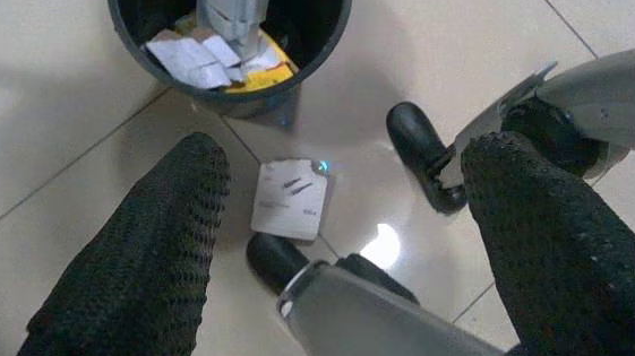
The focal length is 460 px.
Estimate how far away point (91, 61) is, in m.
0.666
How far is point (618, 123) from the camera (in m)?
0.322
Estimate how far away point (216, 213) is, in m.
0.089
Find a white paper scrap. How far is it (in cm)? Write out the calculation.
Pixel: (292, 198)
Opposite edges: (284, 237), (297, 160)
Size in the image = sqrt((297 - 284)^2 + (237 - 160)^2) = 78 px
True size ≈ 11.2 cm
Depth = focal length * true size / size in the image = 460 * 11.2 / 78 = 66.1 cm
